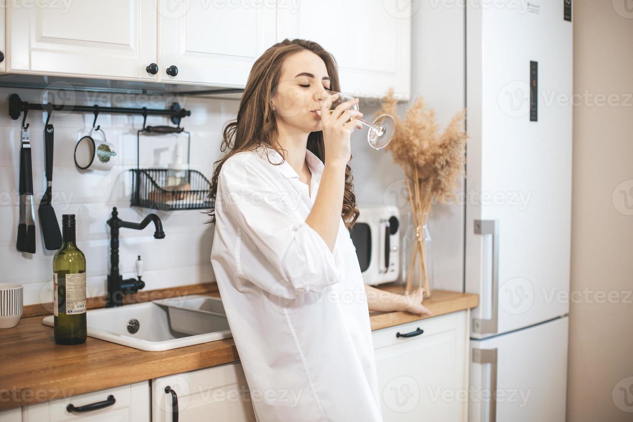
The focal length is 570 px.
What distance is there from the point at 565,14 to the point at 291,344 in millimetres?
1830

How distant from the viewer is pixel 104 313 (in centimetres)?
171

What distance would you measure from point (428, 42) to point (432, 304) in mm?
1003

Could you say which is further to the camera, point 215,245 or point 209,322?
point 209,322

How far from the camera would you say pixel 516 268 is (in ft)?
7.04

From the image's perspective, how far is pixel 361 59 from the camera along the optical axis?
2.04 meters

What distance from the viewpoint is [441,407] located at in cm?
198

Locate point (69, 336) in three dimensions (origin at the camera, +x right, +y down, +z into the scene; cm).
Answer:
(-60, 30, 138)

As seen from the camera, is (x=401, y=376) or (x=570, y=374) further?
(x=570, y=374)

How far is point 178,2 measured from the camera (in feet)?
5.20

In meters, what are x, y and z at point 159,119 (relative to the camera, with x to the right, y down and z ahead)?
(-0.53, -0.31, 1.94)

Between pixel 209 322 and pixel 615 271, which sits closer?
pixel 209 322

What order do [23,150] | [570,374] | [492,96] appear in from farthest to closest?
[570,374] → [492,96] → [23,150]

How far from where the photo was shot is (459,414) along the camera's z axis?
6.76 ft

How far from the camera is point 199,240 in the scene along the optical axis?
81.2 inches

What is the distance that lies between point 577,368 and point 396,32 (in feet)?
5.17

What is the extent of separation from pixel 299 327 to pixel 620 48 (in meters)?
1.82

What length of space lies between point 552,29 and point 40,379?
2128 mm

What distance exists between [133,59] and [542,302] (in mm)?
1736

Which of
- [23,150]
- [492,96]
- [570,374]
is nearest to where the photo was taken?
[23,150]

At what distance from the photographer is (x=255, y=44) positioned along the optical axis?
1.75 meters

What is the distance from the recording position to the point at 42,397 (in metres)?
1.11

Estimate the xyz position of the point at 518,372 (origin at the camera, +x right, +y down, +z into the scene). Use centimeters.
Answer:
(77, 61, 217)
